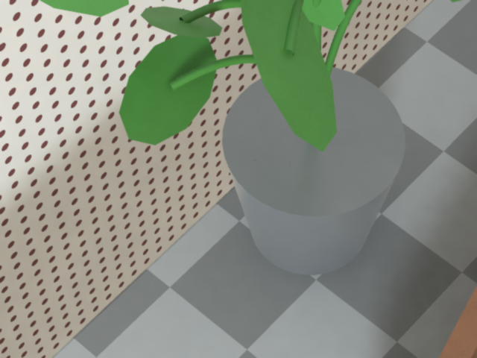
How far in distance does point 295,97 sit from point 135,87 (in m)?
0.15

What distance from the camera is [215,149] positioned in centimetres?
122.6

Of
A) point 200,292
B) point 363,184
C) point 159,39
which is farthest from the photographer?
point 159,39

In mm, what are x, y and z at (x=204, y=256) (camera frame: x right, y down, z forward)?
(-18, 42, 806)

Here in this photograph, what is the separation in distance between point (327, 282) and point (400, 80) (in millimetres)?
141

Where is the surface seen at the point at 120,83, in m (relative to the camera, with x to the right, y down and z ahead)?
(-0.082, -0.067, 1.037)

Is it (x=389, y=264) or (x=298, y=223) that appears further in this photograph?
(x=389, y=264)

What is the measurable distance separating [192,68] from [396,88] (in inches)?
9.90

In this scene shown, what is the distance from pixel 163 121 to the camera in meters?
0.62

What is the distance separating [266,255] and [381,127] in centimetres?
10.1

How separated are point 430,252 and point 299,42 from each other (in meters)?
0.33

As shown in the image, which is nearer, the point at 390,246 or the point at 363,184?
the point at 363,184

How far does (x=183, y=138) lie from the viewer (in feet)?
3.83

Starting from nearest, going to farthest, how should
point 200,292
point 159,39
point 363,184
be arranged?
point 363,184 → point 200,292 → point 159,39

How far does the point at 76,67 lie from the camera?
38.52 inches

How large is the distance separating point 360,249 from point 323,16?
0.20 m

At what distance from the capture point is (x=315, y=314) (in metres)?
0.79

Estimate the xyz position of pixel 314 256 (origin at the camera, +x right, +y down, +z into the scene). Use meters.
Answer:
(0.040, 0.040, 0.772)

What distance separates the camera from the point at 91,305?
1.22m

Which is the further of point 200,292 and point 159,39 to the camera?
point 159,39

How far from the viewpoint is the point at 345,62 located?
1.34 m

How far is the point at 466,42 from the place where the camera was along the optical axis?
2.896 ft

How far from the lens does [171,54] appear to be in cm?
63.6
